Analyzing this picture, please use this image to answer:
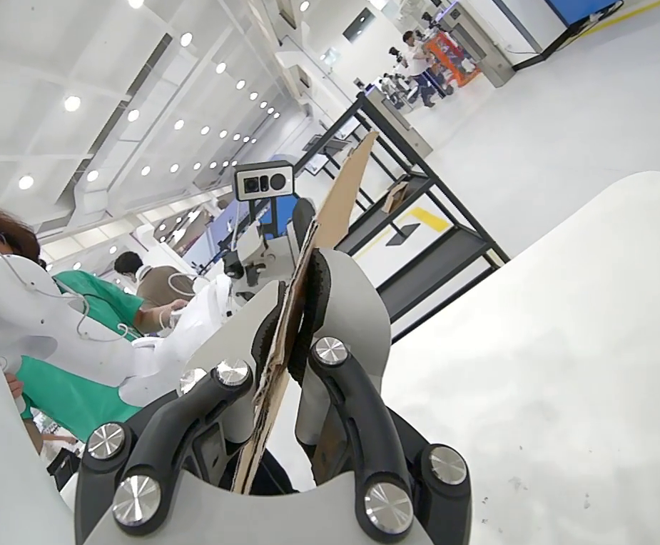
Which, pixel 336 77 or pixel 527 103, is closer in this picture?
pixel 527 103

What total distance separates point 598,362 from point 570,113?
2657 millimetres

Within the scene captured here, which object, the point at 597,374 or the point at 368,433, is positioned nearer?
the point at 368,433

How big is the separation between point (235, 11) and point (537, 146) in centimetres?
467.5

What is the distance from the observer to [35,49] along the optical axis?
9.352 feet

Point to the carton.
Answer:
(335, 203)

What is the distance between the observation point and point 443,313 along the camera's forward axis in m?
0.664

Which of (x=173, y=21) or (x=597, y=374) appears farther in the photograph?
(x=173, y=21)

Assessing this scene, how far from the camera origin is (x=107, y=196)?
4912 millimetres

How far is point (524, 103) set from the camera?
125.63 inches

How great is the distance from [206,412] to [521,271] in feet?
2.024

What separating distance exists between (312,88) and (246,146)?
4.938 ft

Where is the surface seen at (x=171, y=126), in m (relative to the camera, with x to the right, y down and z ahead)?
(-2.563, -2.263, 5.106)

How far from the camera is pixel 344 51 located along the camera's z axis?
18.088 feet

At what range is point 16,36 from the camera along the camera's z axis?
262.5 cm

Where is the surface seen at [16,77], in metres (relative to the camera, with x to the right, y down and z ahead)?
(-3.079, -1.927, 2.849)

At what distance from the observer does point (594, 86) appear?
2.459 metres

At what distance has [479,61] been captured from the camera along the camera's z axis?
3.911 meters
